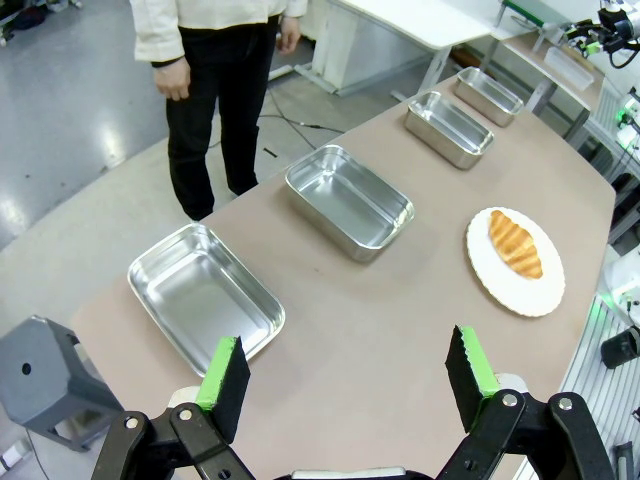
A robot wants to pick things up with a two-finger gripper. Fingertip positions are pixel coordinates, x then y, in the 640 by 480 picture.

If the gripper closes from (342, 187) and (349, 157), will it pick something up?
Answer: Yes

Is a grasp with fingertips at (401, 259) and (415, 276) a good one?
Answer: No

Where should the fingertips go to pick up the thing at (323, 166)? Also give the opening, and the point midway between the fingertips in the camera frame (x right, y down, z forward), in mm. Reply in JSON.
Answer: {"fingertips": [[276, 168], [313, 188]], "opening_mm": 69, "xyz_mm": [-39, -106, 566]}

